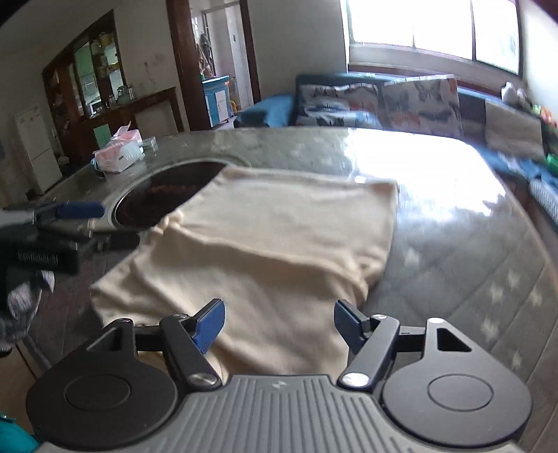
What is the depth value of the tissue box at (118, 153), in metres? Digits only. 0.528
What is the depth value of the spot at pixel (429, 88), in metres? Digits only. 1.405
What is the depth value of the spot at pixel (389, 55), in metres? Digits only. 1.917
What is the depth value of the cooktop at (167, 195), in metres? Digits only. 0.414
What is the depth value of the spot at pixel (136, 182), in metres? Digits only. 0.481
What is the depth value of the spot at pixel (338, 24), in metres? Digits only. 1.482
